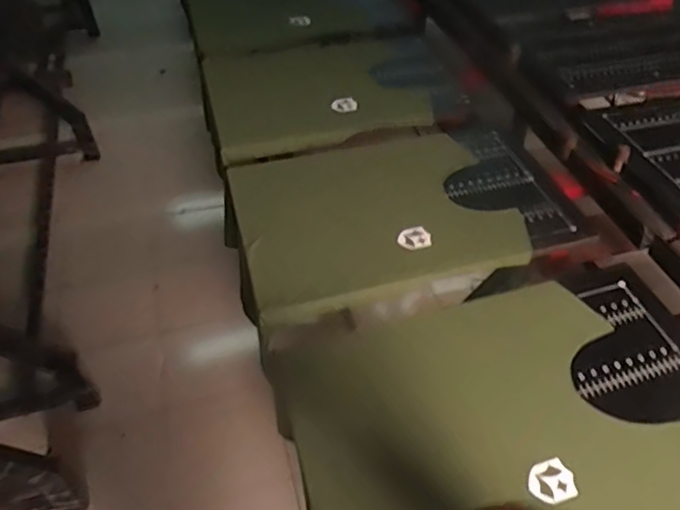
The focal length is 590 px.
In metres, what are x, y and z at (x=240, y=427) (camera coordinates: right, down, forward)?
(-0.260, 0.468, 1.641)

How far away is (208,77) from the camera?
4.377 feet

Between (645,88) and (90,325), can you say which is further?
(90,325)

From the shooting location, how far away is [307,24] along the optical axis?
1.522m

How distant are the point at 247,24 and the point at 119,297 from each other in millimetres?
955

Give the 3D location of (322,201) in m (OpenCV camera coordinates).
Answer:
(-0.028, -0.101, 1.133)

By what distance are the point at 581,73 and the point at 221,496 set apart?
1391 millimetres

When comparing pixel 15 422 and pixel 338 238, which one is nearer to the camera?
pixel 338 238

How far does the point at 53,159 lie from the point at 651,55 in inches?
80.18

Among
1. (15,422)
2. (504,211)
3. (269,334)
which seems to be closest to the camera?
(269,334)

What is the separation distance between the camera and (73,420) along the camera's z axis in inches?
64.17

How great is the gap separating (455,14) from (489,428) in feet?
3.627

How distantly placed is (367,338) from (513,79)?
0.768 m

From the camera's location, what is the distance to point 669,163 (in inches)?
43.85

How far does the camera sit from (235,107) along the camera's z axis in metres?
1.229

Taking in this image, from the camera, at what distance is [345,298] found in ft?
3.063

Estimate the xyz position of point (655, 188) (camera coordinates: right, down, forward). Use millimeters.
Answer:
(602, -127, 1057)

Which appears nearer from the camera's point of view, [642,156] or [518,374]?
[518,374]

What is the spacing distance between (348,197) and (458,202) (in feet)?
0.693

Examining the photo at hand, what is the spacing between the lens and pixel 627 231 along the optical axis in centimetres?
102.5

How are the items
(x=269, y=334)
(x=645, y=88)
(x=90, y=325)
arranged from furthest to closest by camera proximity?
(x=90, y=325)
(x=645, y=88)
(x=269, y=334)

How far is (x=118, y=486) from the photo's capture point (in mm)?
1547

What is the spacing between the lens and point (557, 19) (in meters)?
1.661
